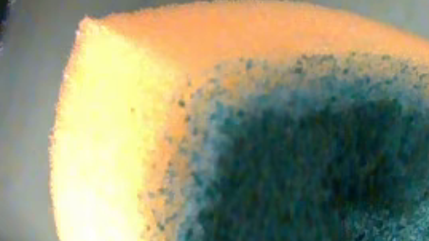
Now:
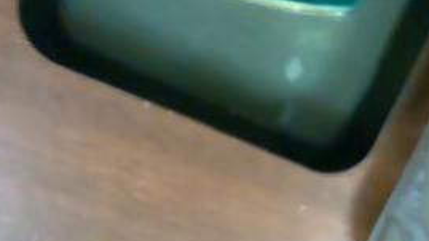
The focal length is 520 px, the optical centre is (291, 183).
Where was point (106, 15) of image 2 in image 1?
out of view
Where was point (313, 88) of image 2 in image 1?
out of view
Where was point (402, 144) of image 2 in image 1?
out of view
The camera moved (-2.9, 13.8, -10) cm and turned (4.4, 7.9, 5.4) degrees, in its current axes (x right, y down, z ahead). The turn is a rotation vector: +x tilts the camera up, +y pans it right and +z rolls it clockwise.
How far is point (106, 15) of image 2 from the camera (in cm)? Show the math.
Match in image 1: out of view, so can't triangulate
Depth ≈ 27.4 cm
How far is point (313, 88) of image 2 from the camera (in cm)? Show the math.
Match in image 1: out of view, so can't triangulate
Depth ≈ 30.0 cm
